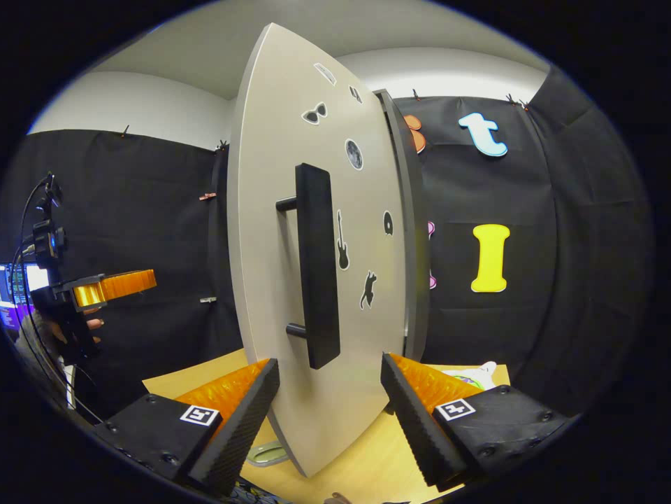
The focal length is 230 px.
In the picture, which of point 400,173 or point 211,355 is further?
point 211,355

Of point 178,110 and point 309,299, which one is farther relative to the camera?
point 178,110

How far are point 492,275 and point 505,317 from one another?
7.89 inches

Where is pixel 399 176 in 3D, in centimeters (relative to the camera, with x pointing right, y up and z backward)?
(11.9, 15.8, -38.0)

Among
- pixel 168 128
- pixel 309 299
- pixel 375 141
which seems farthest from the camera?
pixel 168 128

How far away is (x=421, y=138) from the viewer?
75.2cm

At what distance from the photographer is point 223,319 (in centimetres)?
115.4

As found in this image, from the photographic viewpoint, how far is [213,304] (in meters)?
1.18

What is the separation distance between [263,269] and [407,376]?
11.0 cm

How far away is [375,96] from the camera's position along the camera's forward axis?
0.37 meters

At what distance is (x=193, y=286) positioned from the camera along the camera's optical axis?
1078 mm

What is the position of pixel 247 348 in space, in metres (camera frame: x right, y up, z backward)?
(-0.052, -0.066, -0.116)

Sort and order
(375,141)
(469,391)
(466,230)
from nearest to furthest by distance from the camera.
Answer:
(469,391) → (375,141) → (466,230)

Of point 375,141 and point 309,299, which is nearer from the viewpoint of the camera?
point 309,299

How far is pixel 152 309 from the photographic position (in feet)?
2.78

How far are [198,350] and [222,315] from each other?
0.32m

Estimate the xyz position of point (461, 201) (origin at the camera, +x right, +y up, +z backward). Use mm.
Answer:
(457, 208, -700)

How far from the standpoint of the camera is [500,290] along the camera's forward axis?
0.64 m

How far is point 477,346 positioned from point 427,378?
83.2 cm

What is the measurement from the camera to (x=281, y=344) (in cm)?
13.1

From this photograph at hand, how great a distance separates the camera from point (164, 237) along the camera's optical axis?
92.9 cm

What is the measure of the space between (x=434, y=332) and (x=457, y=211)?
1.678 ft

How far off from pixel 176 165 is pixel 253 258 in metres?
1.31
